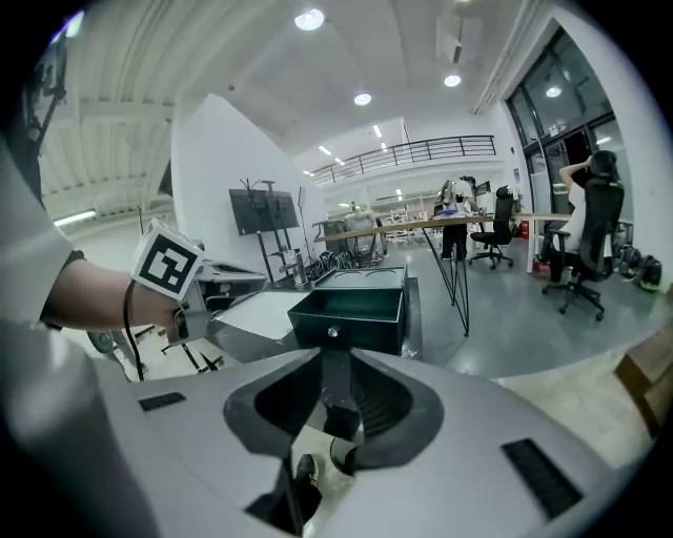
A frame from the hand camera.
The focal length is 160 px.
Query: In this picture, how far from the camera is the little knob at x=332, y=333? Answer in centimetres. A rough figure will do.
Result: 30 centimeters from the camera.
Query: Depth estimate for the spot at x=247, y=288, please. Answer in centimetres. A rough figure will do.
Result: That's 24 centimeters.
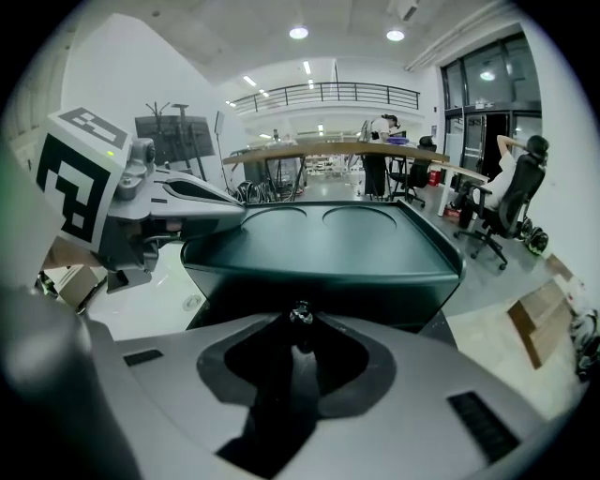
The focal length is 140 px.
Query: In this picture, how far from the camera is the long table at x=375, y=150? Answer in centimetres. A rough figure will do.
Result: 46 centimeters from the camera.
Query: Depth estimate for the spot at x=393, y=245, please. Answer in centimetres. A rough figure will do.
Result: That's 11 centimeters.
